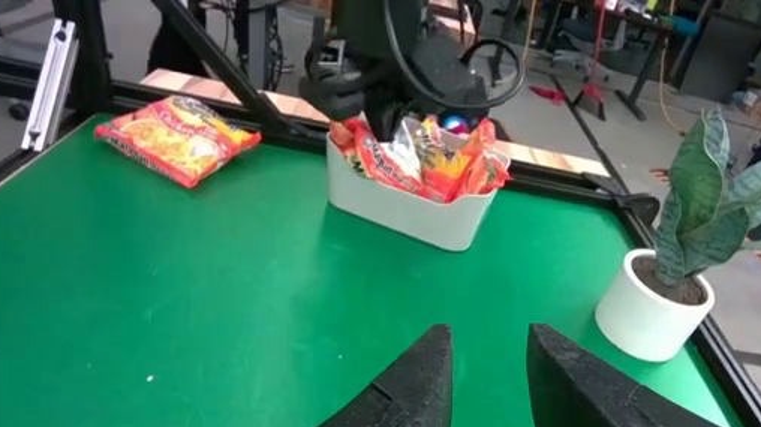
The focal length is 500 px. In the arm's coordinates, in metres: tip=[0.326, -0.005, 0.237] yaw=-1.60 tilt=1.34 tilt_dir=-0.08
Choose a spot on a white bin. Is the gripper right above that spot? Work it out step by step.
White bin: pixel (412, 203)
Spot straight below the gripper: below the image
Offset right in the image ≈ -0.019 m
Offset up in the image ≈ 0.409 m
Image right, in the arm's axes = (cos(yaw), sin(yaw)) = (cos(-1.60), sin(-1.60)) = (-0.029, -1.000)
Image up, in the arm's axes = (-sin(yaw), cos(yaw)) = (1.000, -0.029)
Move = offset right × image right + offset up × image up = -0.019 × (-0.029, -1.000) + 0.409 × (1.000, -0.029) = (0.410, 0.007) m
Goal = tip + move = (0.326, -0.005) + (0.410, 0.007) = (0.736, 0.002) m
Length of the move = √(0.410² + 0.007²) = 0.410 m
Lined up (within 0.02 m)? 0.410 ≥ 0.02, so no
